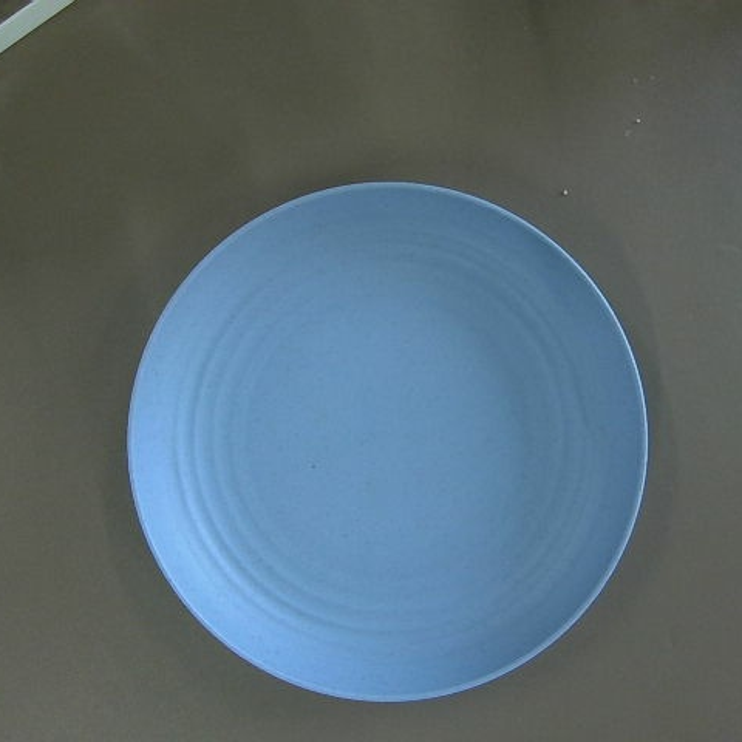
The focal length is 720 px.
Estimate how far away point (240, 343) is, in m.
0.330
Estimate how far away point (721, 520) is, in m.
0.340
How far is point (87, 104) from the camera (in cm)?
33.7
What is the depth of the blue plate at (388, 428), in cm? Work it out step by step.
Real size ≈ 23.1 cm
Edge pixels: (129, 441), (646, 441)
Apparent size = 646 - 129 = 517 px
Depth = focal length × real size / apparent size = 720 × 23.1 / 517 = 32.2 cm
